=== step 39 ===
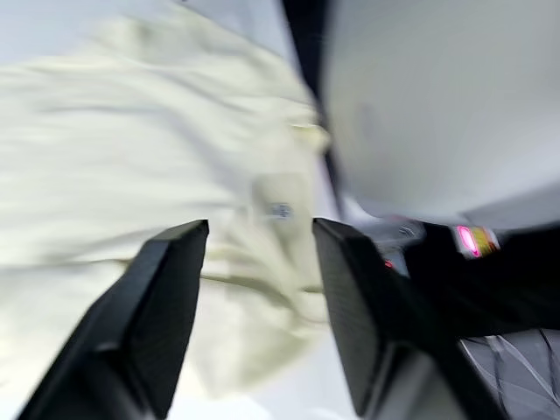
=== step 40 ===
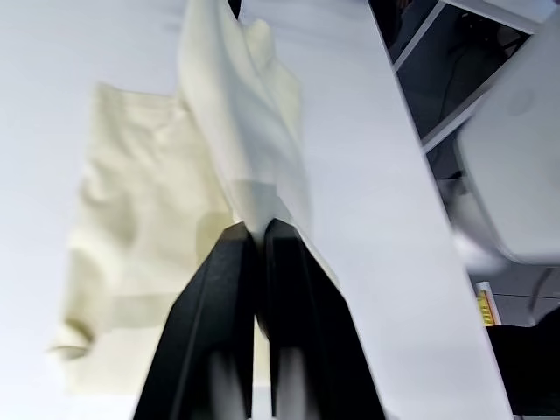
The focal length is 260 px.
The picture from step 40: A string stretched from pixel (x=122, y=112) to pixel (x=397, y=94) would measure twelve inches.
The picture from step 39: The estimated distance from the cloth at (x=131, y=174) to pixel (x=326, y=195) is seven inches.
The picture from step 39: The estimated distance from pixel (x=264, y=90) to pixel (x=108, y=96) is six inches.
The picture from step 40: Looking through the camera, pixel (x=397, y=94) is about thirteen inches away.
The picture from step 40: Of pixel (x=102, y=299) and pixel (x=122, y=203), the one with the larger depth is pixel (x=122, y=203).
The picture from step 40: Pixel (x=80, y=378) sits five inches from the camera.
